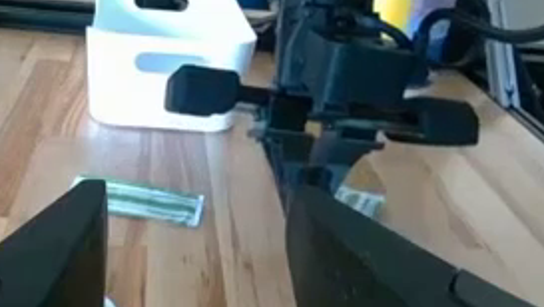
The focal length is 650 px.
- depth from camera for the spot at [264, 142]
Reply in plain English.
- It's 40.1 centimeters away.
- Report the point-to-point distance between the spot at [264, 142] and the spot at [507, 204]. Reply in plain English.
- Approximately 22.0 centimeters.
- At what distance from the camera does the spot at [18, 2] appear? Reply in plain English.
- It's 72.5 centimeters away.
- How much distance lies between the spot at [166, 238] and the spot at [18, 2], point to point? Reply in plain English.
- About 46.1 centimeters.
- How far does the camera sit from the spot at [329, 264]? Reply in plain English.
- I'd say 9.3 centimeters.
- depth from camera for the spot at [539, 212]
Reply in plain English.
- It's roughly 52.0 centimeters from the lens.
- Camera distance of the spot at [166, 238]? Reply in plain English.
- 40.4 centimeters or so.
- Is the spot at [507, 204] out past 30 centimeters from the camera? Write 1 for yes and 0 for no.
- 1
